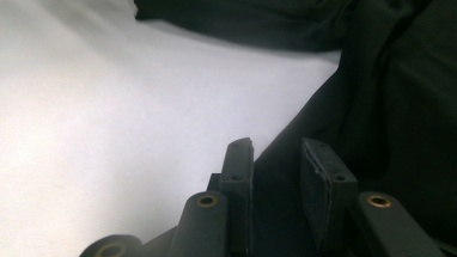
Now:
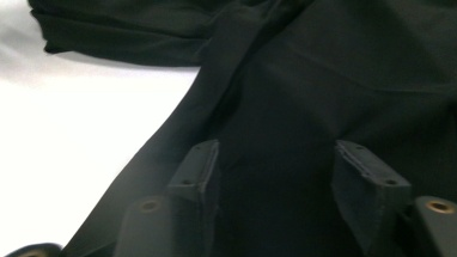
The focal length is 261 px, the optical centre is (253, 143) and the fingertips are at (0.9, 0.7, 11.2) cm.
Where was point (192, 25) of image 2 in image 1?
[302, 5]
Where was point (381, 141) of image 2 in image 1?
out of view
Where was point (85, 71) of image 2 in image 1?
[175, 45]
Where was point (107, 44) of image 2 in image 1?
[203, 18]
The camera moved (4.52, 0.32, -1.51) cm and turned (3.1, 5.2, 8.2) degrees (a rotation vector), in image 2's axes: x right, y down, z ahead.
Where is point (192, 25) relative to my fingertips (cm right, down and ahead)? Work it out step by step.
In image 1: (302, 5)
Lens distortion: small
Without the rotation = (302, 5) rotated by (-3.1, -5.2, -8.2) degrees = (259, 20)
Parallax in x = 259 − 192 = 67 px
Pixels from centre = 259 − 253 = 6 px
Depth = (focal length × move right − pixels from centre × move ahead) ÷ parallax = (261 × 4.52 − 6 × (-1.51)) ÷ 67 = (1179.72 − (-9.06)) ÷ 67 = 1188.78 ÷ 67 = 17.7 cm
Right of the camera = (x − centre x) × depth ÷ focal length = (192 − 253) × 17.7 ÷ 261 = -4.1 cm
Down from the camera = (y − centre y) × depth ÷ focal length = (25 − 143) × 17.7 ÷ 261 = -8.0 cm
Offset = (right, down, depth) − fingertips = (-4.1, -8.0, 17.7) − (0.9, 0.7, 11.2) = (-5.0, -8.7, 6.5) cm
Between the fingers? no
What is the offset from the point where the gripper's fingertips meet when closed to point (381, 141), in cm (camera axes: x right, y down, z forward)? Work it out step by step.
In image 1: out of view, so can't triangulate
Depth by eye ≈ 13.0 cm
Right of the camera = (x − centre x) × depth ÷ focal length = (381 − 253) × 13.0 ÷ 261 = 6.4 cm
Down from the camera = (y − centre y) × depth ÷ focal length = (141 − 143) × 13.0 ÷ 261 = -0.1 cm
Offset = (right, down, depth) − fingertips = (6.4, -0.1, 13.0) − (0.9, 0.7, 11.2) = (5.5, -0.8, 1.8) cm
Between the fingers? no
